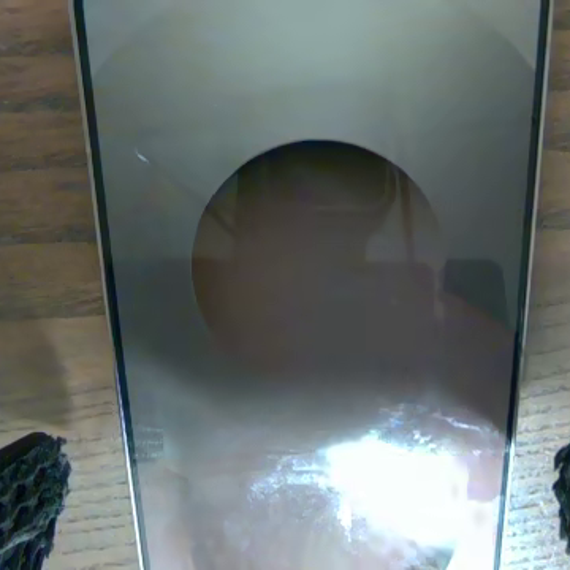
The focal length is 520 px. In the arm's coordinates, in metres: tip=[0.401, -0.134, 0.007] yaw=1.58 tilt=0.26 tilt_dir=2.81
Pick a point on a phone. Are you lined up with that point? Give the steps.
Phone: at (315, 513)
Spot straight below the gripper: (309, 437)
Gap right in the image ≈ 0.002 m
Gap up in the image ≈ -0.019 m
Image right, in the arm's axes = (cos(yaw), sin(yaw)) = (cos(1.58), sin(1.58)) = (-0.009, 1.000)
Image up, in the arm's axes = (-sin(yaw), cos(yaw)) = (-1.000, -0.009)
Move = gap right × image right + gap up × image up = 0.002 × (-0.009, 1.000) + (-0.019) × (-1.000, -0.009) = (0.019, 0.002) m
Goal = tip + move = (0.401, -0.134) + (0.019, 0.002) = (0.420, -0.132) m
Distance to move = √(0.019² + 0.002²) = 0.019 m
Lined up (within 0.02 m)? 0.019 < 0.02, so yes
